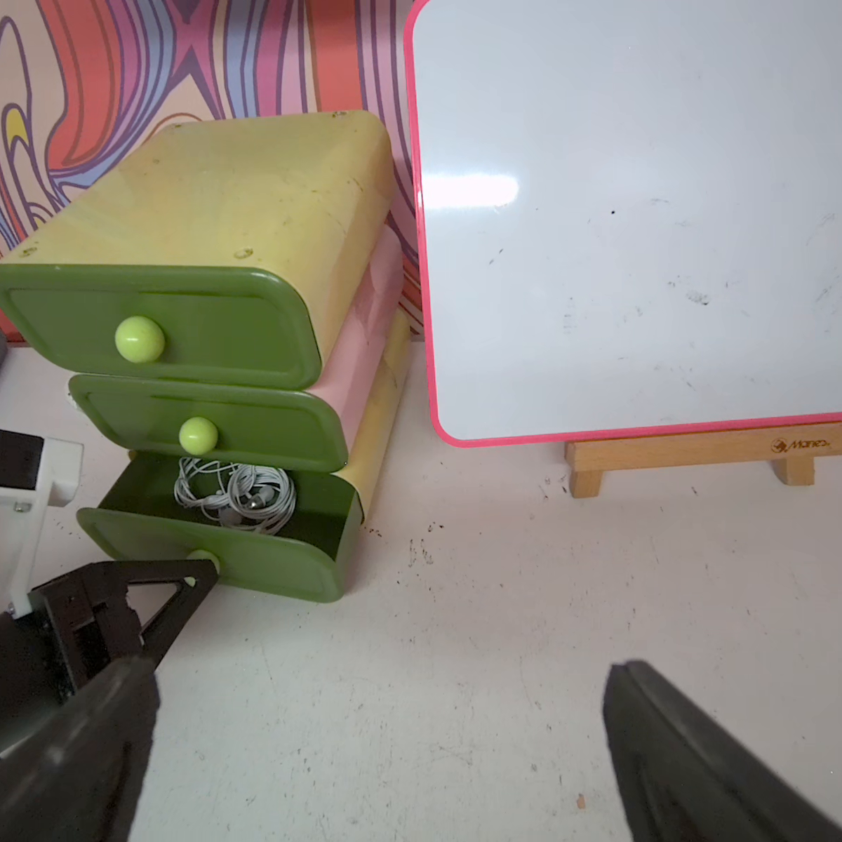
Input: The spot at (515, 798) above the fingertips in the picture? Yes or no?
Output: No
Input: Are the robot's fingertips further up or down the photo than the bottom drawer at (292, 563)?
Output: Down
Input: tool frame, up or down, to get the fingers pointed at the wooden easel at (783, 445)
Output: Down
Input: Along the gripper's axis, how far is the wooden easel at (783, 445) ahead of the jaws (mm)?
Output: 224 mm
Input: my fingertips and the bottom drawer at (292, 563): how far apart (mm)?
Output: 224 mm
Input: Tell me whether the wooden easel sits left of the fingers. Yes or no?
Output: No
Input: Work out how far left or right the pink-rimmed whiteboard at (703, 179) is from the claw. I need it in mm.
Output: Right by 200 mm
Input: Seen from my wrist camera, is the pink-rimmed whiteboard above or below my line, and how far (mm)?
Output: Up by 82 mm
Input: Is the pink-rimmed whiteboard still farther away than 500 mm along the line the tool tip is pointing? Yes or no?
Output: No
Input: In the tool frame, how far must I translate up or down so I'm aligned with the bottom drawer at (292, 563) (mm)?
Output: Down by 127 mm
